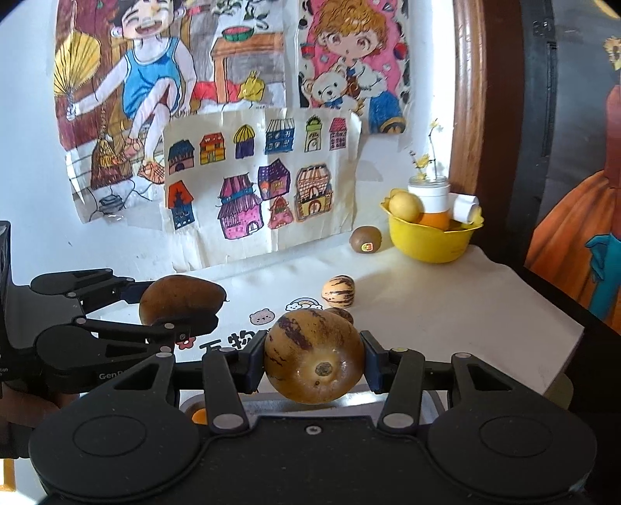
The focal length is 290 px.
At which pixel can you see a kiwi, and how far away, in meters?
[366,241], 0.570 meters

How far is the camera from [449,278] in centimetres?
51.1

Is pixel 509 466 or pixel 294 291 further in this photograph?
pixel 294 291

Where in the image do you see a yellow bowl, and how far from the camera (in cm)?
(435, 237), 48.5 cm

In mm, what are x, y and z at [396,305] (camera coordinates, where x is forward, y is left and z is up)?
(460, -135, -61)

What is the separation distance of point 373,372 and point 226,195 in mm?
421

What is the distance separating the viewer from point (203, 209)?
0.451 meters

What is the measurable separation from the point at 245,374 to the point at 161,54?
0.445m

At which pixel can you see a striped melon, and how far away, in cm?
[339, 292], 43.1 cm

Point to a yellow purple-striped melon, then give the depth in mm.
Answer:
[313,356], 109 mm

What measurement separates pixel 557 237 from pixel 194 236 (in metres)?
0.843

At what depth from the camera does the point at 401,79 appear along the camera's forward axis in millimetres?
493

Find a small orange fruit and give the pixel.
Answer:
(200,417)

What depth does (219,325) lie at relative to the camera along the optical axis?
0.428m

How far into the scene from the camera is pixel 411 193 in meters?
0.506

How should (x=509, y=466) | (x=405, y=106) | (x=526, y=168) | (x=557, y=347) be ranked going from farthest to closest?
1. (x=526, y=168)
2. (x=405, y=106)
3. (x=557, y=347)
4. (x=509, y=466)

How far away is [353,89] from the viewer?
0.467 meters

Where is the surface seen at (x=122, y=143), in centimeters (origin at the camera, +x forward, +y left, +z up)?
(33.3, 28.5, 18.5)

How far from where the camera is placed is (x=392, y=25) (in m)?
0.416

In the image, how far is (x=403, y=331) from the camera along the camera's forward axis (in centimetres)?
40.9

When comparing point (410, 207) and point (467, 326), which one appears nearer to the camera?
point (467, 326)

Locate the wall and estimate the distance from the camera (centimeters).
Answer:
(143,242), 42.6 centimeters
